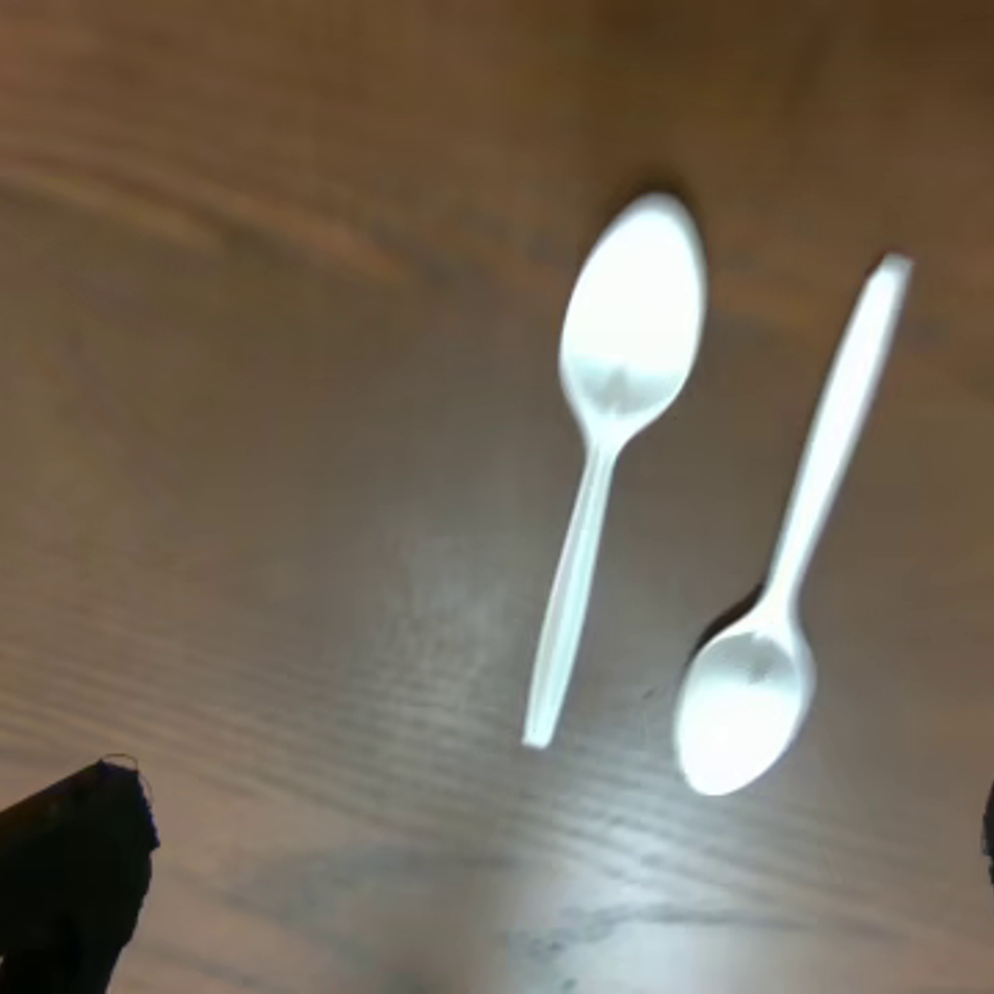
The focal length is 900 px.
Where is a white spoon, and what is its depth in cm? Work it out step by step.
Pixel: (636, 313)
Edge pixels: (548, 744), (658, 195)
Span in the image = sqrt((658 - 548)**2 + (744 - 195)**2) = 560 px
True span ~ 17.2 cm
Depth = focal length * true span / span in the image = 900 * 17.2 / 560 = 27.6 cm
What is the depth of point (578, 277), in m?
0.258
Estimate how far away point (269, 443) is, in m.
0.280
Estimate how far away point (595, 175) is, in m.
0.253
